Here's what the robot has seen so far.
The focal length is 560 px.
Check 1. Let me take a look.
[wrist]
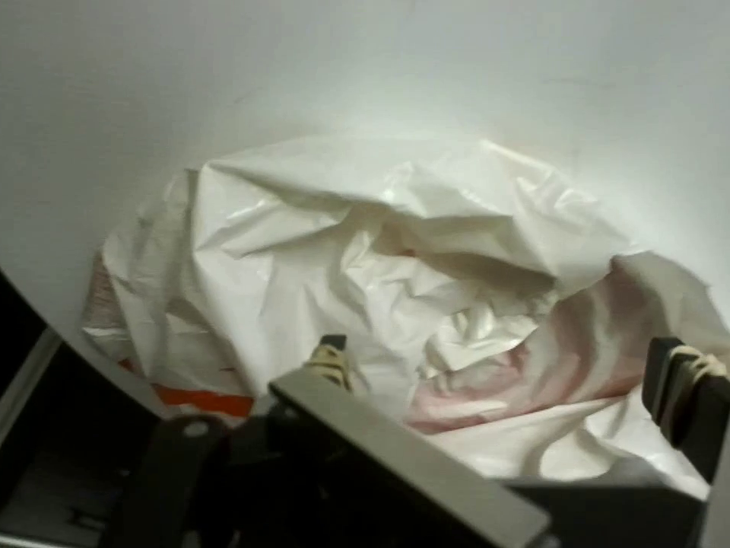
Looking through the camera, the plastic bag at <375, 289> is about 27.2 centimetres away.
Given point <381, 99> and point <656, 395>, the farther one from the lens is point <381, 99>.
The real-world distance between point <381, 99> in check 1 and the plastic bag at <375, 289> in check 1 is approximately 9.1 centimetres.
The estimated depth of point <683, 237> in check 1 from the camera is 30.0 centimetres.
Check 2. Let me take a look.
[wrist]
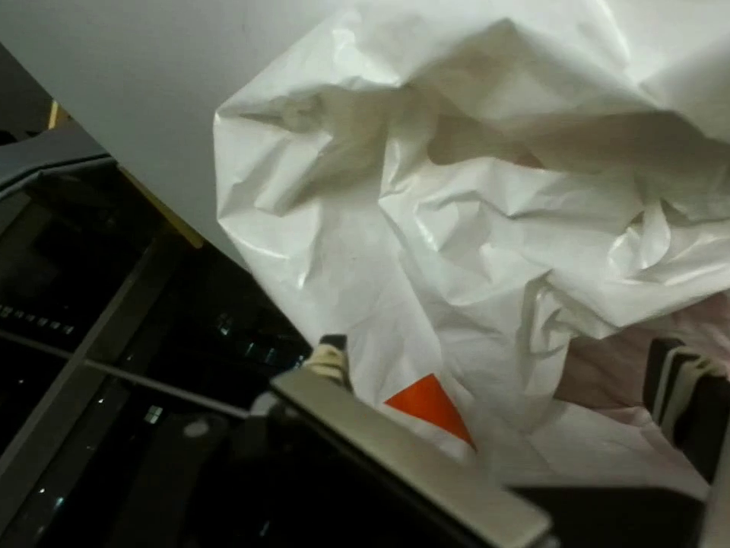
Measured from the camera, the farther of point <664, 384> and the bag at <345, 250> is the bag at <345, 250>.
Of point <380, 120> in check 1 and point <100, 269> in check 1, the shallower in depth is point <380, 120> in check 1.
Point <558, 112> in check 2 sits 13.0 centimetres from the camera.
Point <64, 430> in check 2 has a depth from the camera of 231.0 centimetres.
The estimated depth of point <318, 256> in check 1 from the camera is 28.8 centimetres.
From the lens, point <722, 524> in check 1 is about 7.2 centimetres away.
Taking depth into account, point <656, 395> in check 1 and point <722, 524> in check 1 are 8.8 centimetres apart.
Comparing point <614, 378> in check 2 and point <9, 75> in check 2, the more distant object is point <9, 75> in check 2.
